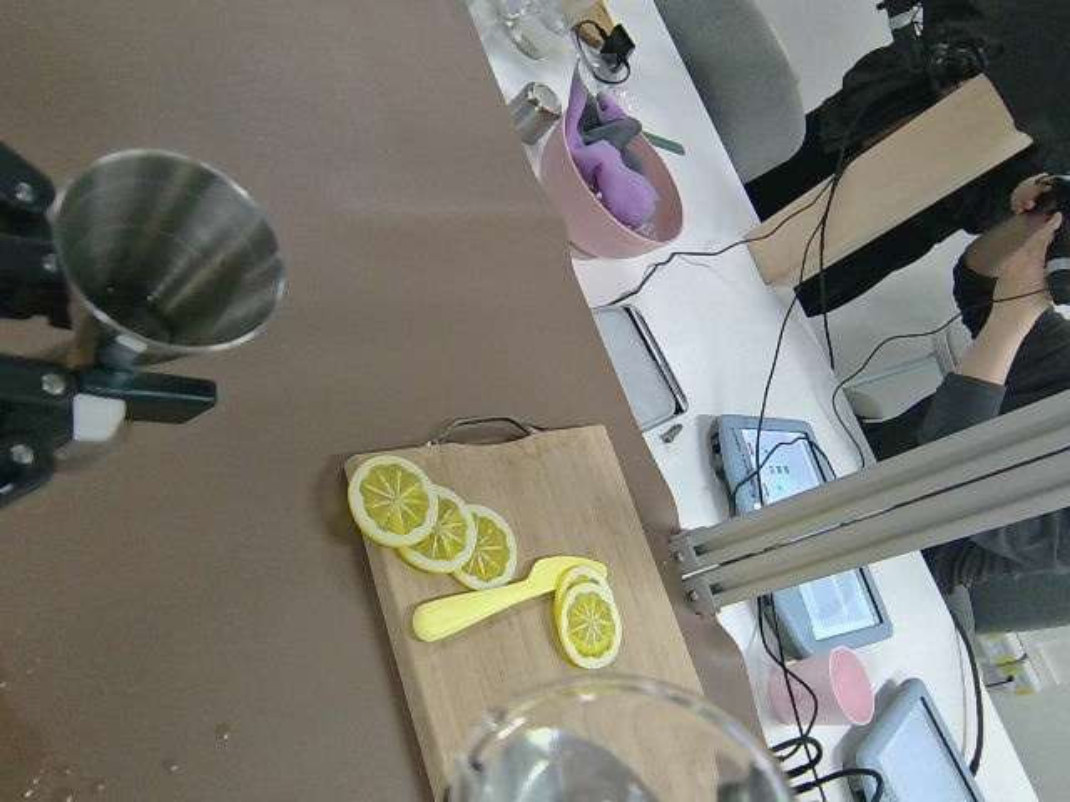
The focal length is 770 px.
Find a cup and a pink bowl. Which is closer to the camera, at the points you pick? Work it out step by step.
Cup: pixel (838, 677), depth ~ 78.0 cm
Pink bowl: pixel (596, 233), depth ~ 86.0 cm
Compare the depths: 78.0 < 86.0
Closer: cup
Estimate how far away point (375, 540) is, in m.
0.46
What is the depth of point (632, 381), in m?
0.85
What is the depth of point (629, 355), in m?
0.88
